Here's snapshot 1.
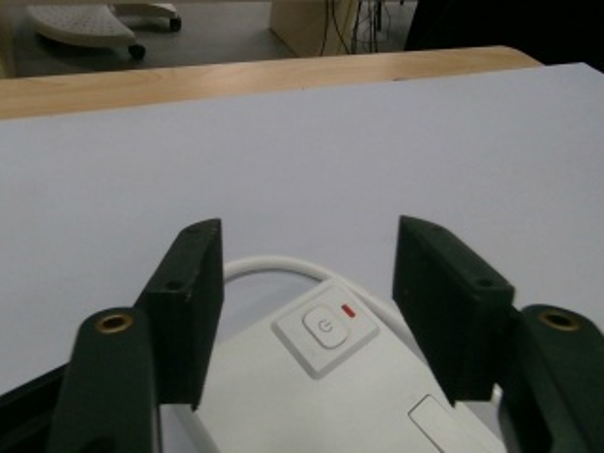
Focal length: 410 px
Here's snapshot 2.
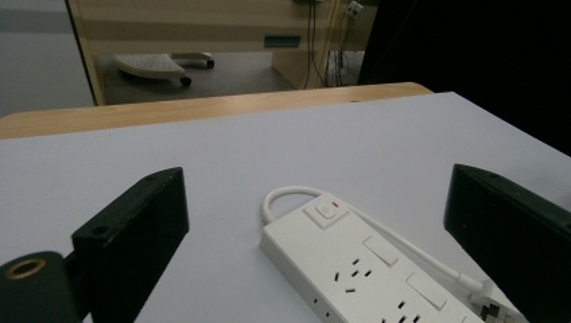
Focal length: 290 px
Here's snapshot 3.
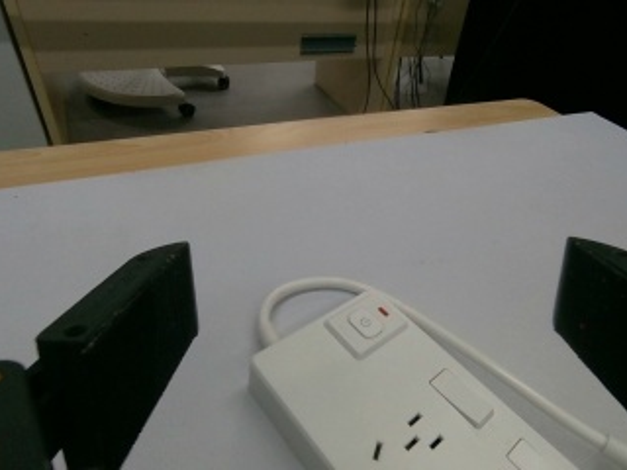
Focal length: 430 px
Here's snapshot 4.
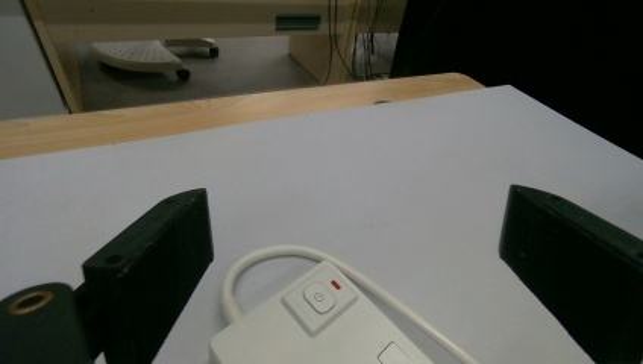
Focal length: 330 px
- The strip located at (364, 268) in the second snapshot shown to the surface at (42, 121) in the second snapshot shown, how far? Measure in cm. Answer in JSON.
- {"estimate_cm": 42.8}
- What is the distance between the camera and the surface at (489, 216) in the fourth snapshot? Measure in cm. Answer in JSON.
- {"estimate_cm": 30.2}
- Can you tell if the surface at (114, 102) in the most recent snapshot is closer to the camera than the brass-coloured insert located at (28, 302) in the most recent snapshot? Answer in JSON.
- {"estimate": false}
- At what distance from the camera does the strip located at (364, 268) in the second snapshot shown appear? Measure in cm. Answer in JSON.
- {"estimate_cm": 23.1}
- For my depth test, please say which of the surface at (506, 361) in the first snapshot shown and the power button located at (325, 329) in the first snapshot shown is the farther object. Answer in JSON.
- {"estimate": "power button located at (325, 329) in the first snapshot shown"}
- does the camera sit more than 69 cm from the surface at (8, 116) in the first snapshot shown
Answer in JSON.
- {"estimate": false}
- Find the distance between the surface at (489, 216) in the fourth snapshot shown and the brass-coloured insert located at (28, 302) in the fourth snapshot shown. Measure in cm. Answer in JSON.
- {"estimate_cm": 32.1}
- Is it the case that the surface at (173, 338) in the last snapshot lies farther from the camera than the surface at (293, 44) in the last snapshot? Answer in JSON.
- {"estimate": false}
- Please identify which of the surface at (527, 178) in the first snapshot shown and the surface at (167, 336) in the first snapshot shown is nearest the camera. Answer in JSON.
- {"estimate": "surface at (167, 336) in the first snapshot shown"}
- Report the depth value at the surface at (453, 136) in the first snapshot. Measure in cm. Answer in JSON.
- {"estimate_cm": 34.8}
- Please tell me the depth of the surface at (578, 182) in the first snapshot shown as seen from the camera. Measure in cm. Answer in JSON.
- {"estimate_cm": 33.5}
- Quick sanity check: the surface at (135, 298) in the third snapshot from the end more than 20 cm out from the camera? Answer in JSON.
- {"estimate": false}
